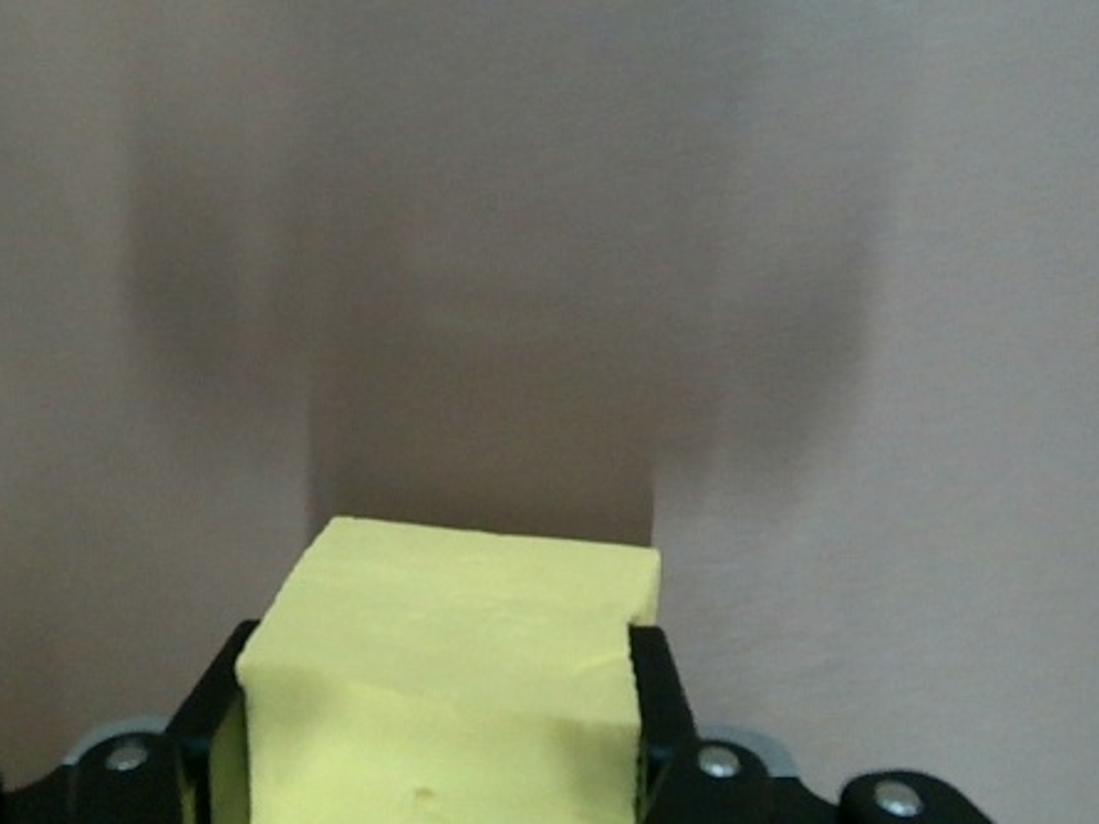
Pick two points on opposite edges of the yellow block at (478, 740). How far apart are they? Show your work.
Actual span ≈ 5.2 cm
Edge pixels: (250, 718), (634, 756)
Apparent span = √((634 - 250)² + (756 - 718)²) = 386 px
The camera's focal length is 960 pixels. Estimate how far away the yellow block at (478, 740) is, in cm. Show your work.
Distance = focal length × actual span / apparent span = 960 × 5.2 / 386 = 12.9 cm
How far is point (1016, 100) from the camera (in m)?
0.171
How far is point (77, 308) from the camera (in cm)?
20.3
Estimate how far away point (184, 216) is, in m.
0.197
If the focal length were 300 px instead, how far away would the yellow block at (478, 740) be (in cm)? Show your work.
Distance = focal length × actual span / apparent span = 300 × 5.2 / 386 = 4.0 cm
